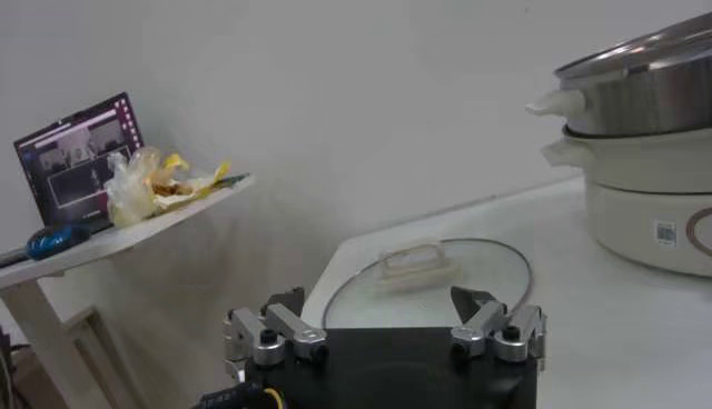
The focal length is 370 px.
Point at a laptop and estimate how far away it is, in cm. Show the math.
Position in the image: (77, 161)
Edges: (69, 116), (106, 213)
Apparent size = sqrt((106 - 69)^2 + (213 - 116)^2) = 104 px
True size: about 24.2 cm
Distance from the camera = focal length * true size / apparent size = 370 * 24.2 / 104 = 86.1 cm
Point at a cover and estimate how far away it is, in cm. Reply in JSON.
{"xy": [427, 278], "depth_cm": 49.6}
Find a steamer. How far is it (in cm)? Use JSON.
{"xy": [645, 90], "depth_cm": 31.5}
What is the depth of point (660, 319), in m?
0.32
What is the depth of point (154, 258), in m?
1.03
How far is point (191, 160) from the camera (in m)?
0.90
